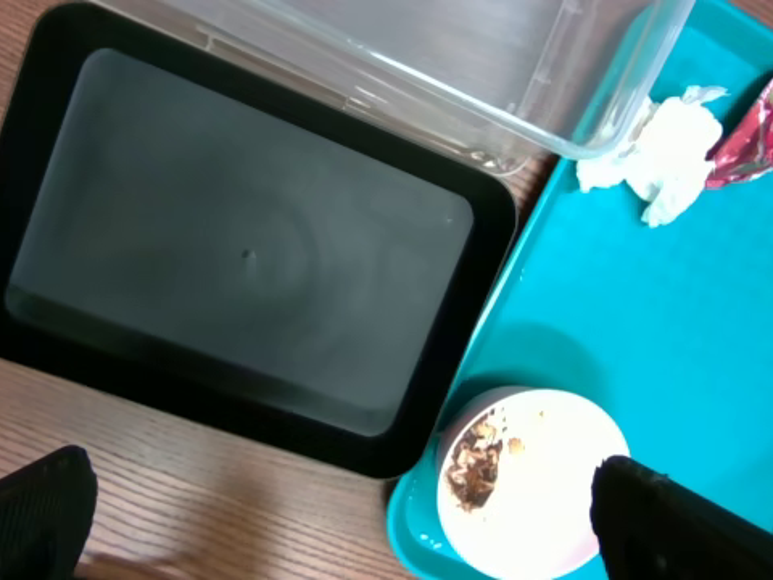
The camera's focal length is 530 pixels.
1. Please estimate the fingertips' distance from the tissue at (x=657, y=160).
Around 0.309 m, I'd say.
